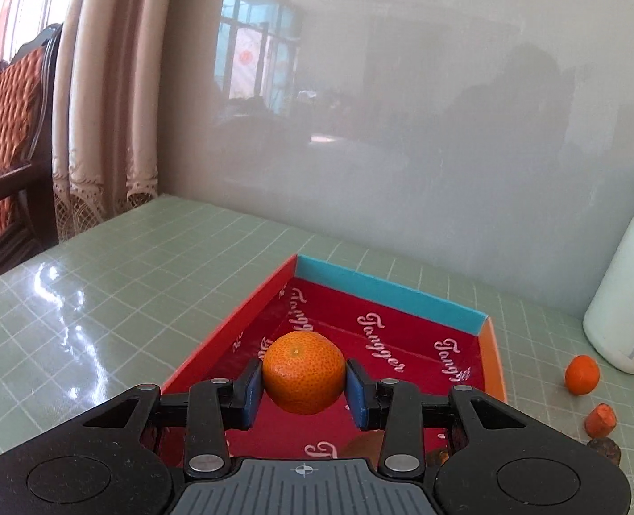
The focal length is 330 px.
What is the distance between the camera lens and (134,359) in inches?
8.20

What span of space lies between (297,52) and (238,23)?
0.401ft

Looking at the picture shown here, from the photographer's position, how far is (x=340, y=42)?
0.400 m

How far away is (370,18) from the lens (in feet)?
1.222

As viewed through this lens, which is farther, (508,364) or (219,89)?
(219,89)

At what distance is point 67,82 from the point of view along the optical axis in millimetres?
385

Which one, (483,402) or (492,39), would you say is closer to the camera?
(483,402)

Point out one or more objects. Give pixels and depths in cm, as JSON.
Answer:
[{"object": "box", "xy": [390, 292], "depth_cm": 25.9}, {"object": "orange", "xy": [304, 371], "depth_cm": 11.7}, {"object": "green gridded bench", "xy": [126, 291], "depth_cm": 27.8}]

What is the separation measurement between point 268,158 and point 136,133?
23.7cm

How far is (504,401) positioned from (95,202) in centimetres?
61.4

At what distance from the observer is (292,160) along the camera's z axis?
1.604 ft

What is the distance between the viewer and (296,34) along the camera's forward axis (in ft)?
1.358

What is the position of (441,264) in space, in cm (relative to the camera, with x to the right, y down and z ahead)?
(17.9, 0.8, 45.9)

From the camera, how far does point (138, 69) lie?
1.415ft

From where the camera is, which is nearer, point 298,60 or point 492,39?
point 492,39

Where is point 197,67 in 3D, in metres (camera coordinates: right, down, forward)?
(-0.200, -0.332, 0.480)

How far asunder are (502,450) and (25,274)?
0.414 m

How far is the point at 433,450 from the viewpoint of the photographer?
0.180 metres
